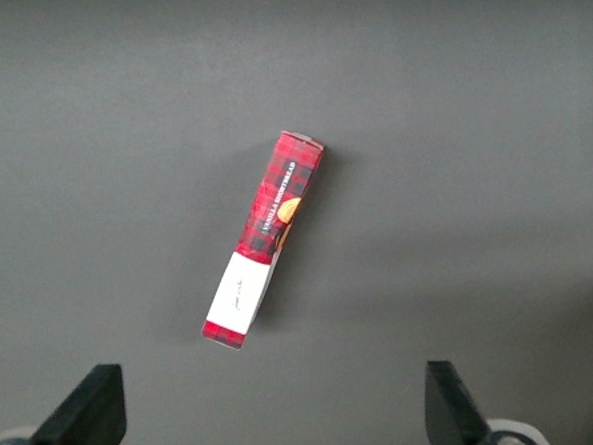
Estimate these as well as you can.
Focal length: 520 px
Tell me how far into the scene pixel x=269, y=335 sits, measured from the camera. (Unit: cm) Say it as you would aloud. fifty-eight centimetres
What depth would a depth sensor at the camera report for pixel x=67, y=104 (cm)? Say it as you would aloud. fifty-five centimetres
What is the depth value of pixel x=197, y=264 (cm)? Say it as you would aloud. fifty-seven centimetres
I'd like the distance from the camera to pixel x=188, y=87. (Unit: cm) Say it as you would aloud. fifty-four centimetres
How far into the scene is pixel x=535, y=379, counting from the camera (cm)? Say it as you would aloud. fifty-eight centimetres
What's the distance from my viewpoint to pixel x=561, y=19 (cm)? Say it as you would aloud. fifty centimetres
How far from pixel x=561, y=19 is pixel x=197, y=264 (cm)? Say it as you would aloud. forty-six centimetres
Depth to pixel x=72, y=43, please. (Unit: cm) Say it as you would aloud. fifty-four centimetres
